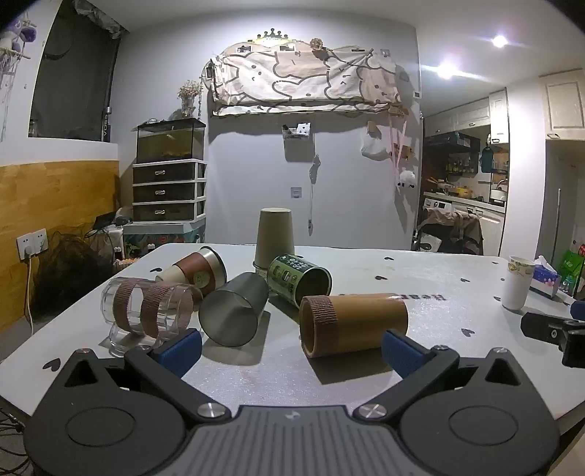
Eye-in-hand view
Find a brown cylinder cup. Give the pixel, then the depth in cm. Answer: x=353, y=324, 28.5cm
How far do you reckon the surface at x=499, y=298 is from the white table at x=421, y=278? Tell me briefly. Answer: From the surface at x=499, y=298 to the white table at x=421, y=278 it is 19.3cm.
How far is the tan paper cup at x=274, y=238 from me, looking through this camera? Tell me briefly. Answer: The tan paper cup at x=274, y=238 has a depth from the camera of 46.8cm.
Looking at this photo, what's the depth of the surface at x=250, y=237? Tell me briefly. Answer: The surface at x=250, y=237 has a depth from the camera of 138.0cm.
